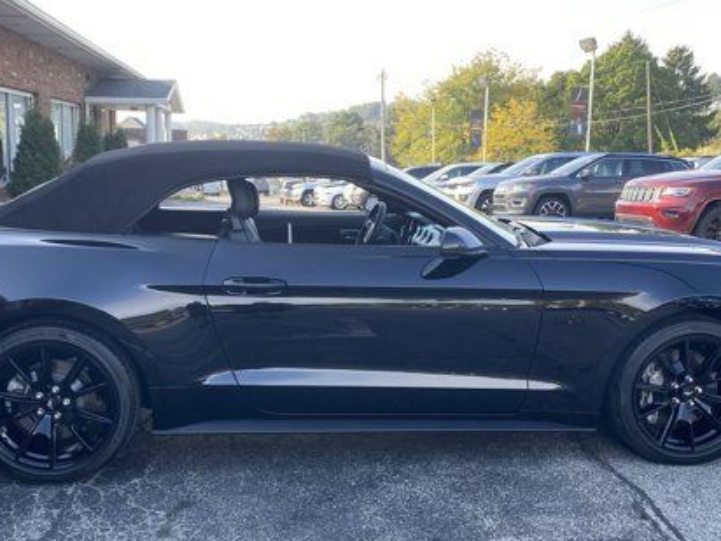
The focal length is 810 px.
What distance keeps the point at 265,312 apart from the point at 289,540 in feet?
3.17

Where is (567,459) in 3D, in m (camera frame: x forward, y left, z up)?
(3.93, -1.00, -0.91)

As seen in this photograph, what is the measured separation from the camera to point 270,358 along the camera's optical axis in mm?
3510

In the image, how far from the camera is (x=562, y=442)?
4185 millimetres

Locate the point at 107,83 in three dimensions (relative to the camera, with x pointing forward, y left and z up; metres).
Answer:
(25.95, 8.20, 6.06)

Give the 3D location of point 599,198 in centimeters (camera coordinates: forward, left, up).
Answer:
(1529, -441, 132)

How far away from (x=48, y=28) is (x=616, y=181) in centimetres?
1134

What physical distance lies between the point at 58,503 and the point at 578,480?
2.28m

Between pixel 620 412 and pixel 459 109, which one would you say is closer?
pixel 620 412

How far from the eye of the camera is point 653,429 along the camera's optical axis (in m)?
3.87

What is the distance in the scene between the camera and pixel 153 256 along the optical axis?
351 cm

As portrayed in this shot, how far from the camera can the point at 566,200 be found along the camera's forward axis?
1521 centimetres

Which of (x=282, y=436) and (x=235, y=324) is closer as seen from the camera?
(x=235, y=324)

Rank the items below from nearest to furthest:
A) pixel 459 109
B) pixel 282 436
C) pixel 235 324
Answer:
pixel 235 324, pixel 282 436, pixel 459 109

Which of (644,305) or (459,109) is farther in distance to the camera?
(459,109)

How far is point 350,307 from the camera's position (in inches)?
139

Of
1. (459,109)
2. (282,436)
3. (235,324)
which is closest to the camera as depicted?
(235,324)

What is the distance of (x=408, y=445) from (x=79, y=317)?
173 cm

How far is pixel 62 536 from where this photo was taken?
3.02m

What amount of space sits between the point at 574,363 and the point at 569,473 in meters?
0.51

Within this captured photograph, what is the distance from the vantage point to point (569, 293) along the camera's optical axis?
146 inches

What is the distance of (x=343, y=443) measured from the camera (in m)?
4.10

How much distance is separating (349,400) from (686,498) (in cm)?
151
